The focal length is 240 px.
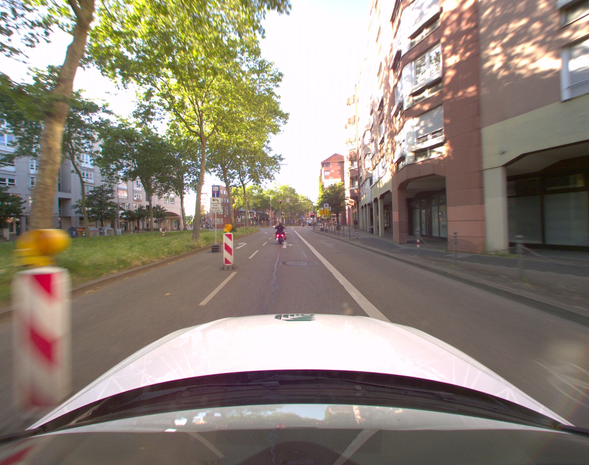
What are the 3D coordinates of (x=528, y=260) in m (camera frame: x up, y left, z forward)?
(-0.85, -7.22, 7.67)

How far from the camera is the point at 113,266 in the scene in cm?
735

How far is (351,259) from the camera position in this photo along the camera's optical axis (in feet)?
33.8

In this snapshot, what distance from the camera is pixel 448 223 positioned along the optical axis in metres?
10.2

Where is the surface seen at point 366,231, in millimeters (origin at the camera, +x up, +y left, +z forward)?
(175, -9117, 31089)

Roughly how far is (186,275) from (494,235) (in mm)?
10688

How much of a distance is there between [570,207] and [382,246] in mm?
7184

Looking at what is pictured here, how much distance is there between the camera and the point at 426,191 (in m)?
15.3

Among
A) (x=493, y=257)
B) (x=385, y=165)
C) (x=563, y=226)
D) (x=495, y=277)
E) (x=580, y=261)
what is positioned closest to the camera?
(x=495, y=277)

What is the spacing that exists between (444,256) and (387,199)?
11.0m

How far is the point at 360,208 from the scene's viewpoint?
35.1 m

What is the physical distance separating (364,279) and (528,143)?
7065 mm

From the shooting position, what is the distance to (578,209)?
29.1 ft

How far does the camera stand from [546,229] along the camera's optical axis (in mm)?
9703

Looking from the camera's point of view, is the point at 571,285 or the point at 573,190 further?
the point at 573,190

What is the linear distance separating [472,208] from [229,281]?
9.27 metres

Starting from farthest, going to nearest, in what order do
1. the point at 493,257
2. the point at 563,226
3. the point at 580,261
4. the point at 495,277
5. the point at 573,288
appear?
the point at 563,226 → the point at 493,257 → the point at 580,261 → the point at 495,277 → the point at 573,288

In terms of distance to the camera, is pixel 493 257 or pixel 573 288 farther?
pixel 493 257

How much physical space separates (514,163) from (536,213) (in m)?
2.91

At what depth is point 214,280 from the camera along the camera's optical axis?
668 centimetres

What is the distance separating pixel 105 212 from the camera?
41152mm

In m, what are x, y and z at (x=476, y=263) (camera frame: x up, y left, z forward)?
(-0.94, -5.70, 7.77)

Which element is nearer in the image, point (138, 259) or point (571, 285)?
point (571, 285)
